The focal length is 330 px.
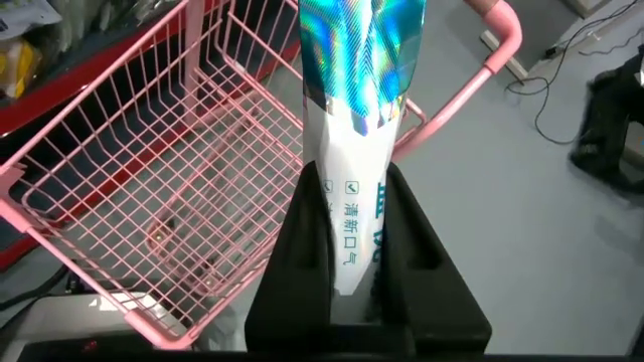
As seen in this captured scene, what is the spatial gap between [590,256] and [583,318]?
286 millimetres

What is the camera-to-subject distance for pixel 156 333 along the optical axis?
1.310ft

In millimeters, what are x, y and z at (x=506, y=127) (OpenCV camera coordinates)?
(886, -258, 1552)

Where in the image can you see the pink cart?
[111,111]

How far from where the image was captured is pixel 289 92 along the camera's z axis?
130.8 cm

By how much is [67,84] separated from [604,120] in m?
2.10

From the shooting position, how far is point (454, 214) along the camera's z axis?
54.02 inches

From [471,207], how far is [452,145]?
27.9 centimetres

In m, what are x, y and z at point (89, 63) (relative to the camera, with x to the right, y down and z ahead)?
(-0.463, -0.239, 0.670)

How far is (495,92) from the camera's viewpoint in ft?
5.15

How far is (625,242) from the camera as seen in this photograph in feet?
5.41

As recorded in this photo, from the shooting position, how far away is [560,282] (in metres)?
1.48

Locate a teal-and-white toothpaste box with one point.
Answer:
[359, 91]

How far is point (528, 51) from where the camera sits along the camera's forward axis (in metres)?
1.74

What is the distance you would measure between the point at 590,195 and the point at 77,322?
2.13m

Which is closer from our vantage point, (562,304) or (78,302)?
(78,302)

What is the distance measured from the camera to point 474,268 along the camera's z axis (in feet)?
4.43

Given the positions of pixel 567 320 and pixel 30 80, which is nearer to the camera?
pixel 30 80
